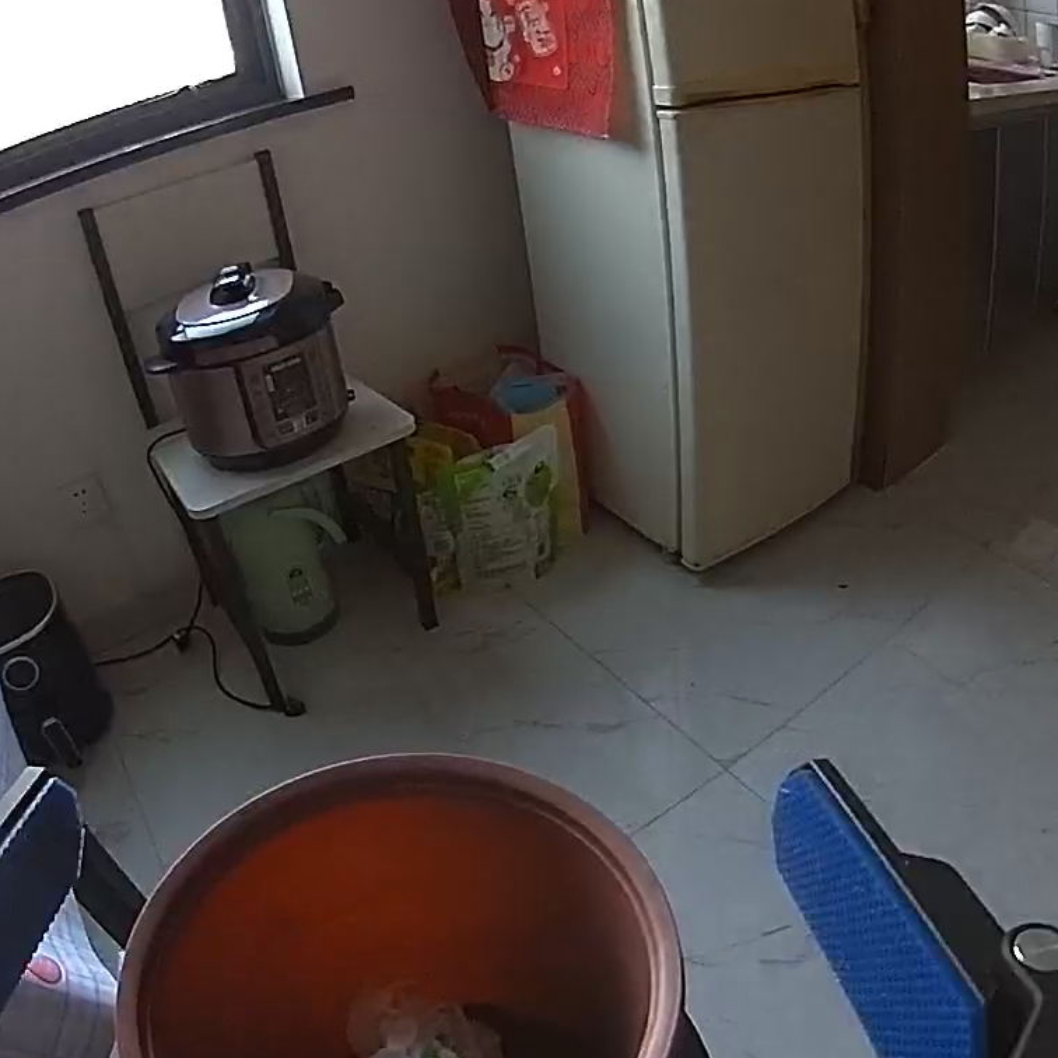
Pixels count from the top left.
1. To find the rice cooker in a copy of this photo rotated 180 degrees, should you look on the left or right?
Right
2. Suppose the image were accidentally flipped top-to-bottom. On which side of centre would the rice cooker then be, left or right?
Left
